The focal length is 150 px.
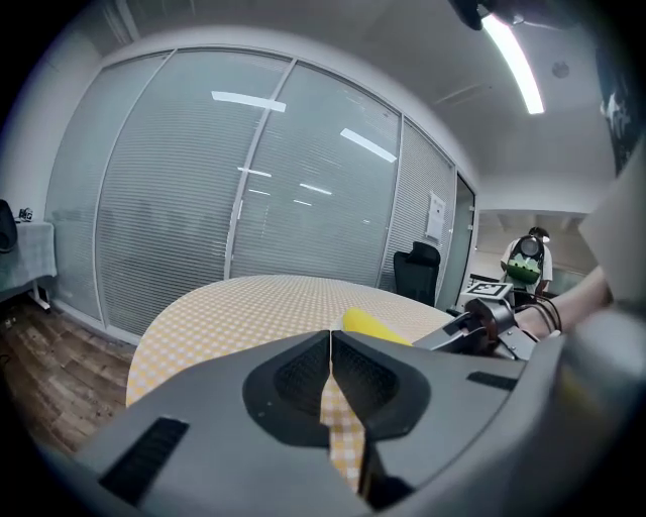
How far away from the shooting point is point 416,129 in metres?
1.172

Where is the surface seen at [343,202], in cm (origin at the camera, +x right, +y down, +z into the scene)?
(14.3, -37.8, 100.2)

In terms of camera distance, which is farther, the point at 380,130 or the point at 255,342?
the point at 380,130

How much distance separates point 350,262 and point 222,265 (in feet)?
2.732

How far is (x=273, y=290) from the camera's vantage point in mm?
528

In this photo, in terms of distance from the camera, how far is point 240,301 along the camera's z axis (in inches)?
15.12

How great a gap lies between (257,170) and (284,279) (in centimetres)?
64.7

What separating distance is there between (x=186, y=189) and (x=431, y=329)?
4.237 feet

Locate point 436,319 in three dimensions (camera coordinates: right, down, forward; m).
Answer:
(0.448, 0.244, 0.496)

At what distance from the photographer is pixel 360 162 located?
100.3 cm

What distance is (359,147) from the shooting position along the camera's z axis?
98.3cm

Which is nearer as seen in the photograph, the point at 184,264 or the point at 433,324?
the point at 433,324

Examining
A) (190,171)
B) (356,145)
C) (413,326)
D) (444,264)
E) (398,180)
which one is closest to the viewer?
(413,326)

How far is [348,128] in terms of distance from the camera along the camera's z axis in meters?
0.929

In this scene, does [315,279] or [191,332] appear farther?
[315,279]

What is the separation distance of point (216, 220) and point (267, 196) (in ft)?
1.060

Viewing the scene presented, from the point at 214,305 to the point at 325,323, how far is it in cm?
28.4

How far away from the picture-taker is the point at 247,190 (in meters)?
0.778

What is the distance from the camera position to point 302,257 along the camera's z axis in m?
0.954

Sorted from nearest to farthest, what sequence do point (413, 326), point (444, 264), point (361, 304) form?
point (413, 326)
point (361, 304)
point (444, 264)

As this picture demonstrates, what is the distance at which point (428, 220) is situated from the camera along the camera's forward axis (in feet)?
4.450

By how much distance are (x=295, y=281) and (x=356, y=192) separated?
0.756 metres

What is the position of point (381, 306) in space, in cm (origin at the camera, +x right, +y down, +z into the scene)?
(23.1, 19.4, 56.8)
